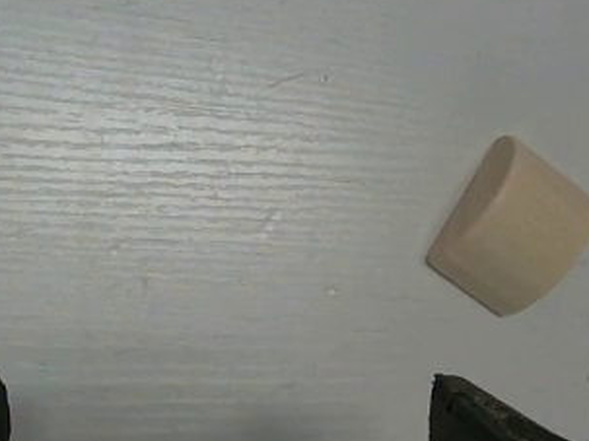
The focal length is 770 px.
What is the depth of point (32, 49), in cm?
19.0
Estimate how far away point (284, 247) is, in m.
0.206
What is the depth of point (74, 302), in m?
0.194
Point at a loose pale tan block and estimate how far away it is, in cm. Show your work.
Position in the image: (510, 226)
Opposite edges: (468, 293), (558, 171)
Size in the image = √((558 − 468)² + (293 − 171)²) = 152 px
Physical size ≈ 4.0 cm
Distance from the camera = focal length × physical size ÷ size in the image = 770 × 4.0 ÷ 152 = 20.3 cm
